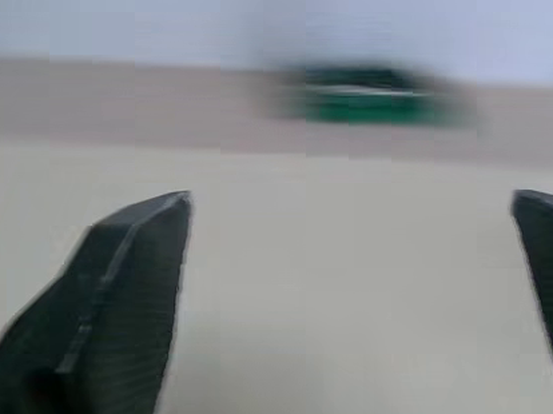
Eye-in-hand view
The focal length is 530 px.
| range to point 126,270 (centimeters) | 7.1 |
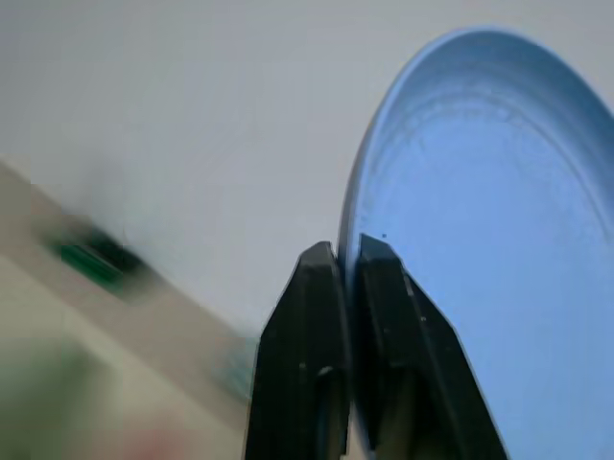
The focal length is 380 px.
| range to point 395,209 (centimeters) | 12.3 |
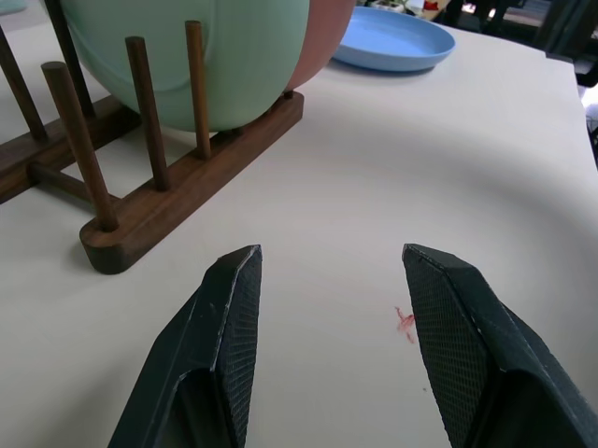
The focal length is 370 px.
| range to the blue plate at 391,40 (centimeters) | 50.9 |
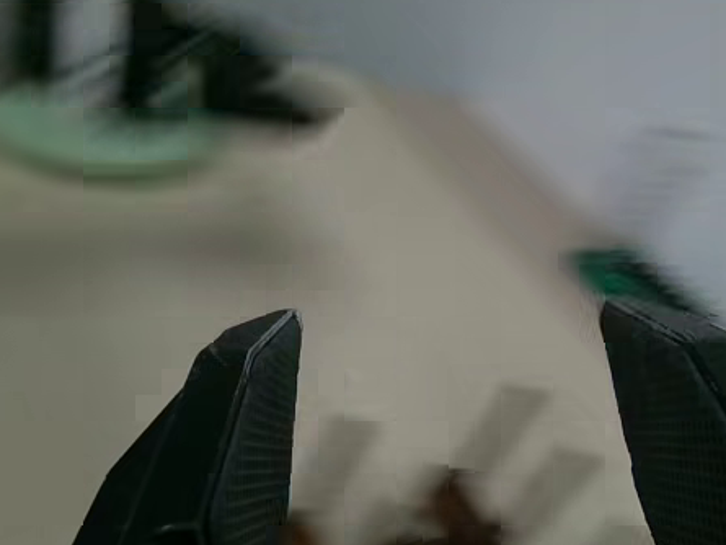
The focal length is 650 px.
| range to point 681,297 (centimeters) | 61.9 |
